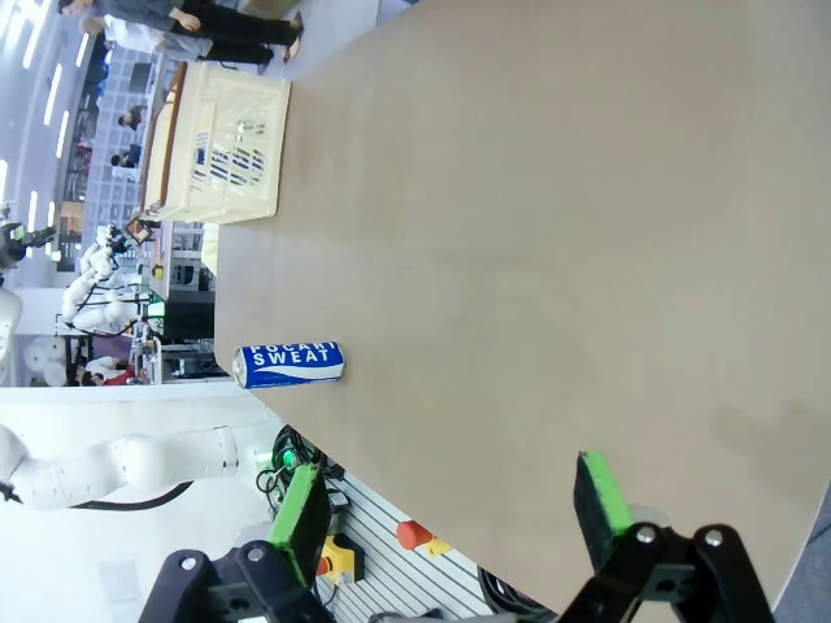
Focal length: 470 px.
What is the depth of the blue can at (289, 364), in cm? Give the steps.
Physical size ~ 12.8 cm
Edge pixels: (232, 368), (344, 362)
Apparent size = sqrt((344 - 232)**2 + (368 - 362)**2) = 112 px
Distance = focal length * physical size / apparent size = 470 * 12.8 / 112 = 53.7 cm
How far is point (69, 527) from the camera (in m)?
1.08
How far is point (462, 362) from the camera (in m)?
0.40
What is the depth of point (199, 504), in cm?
128.5
